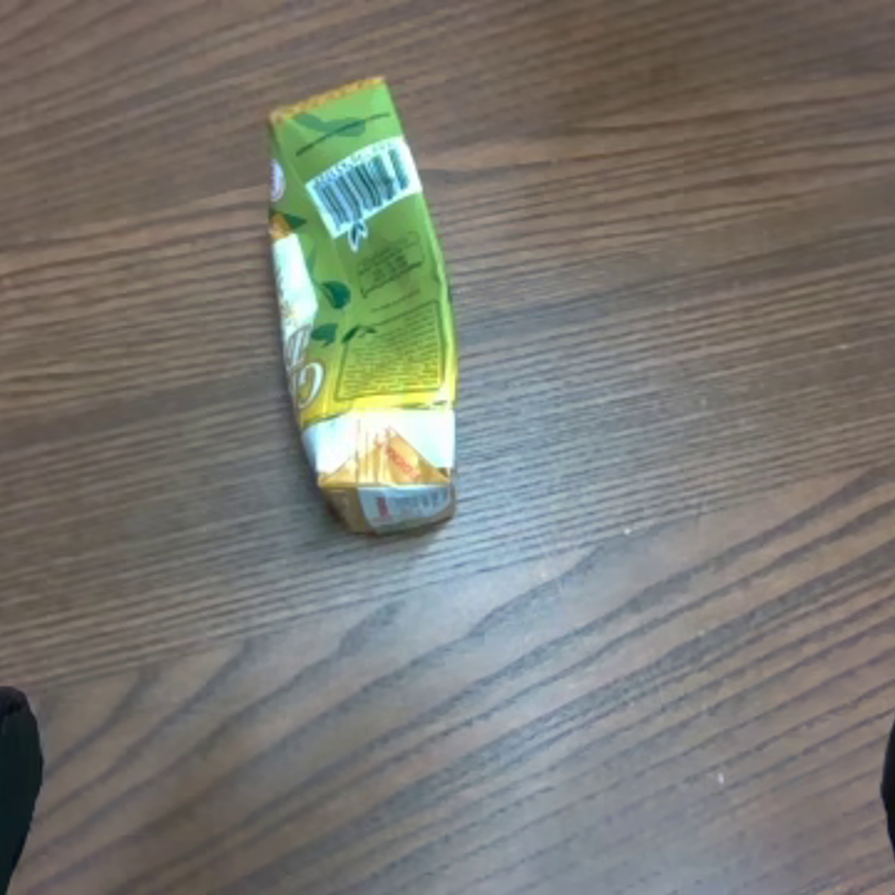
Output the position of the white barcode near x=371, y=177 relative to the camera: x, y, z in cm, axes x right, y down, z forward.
(-2.3, -8.1, 23.9)
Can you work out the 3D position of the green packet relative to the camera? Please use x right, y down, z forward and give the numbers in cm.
(-2.6, -5.5, 24.0)
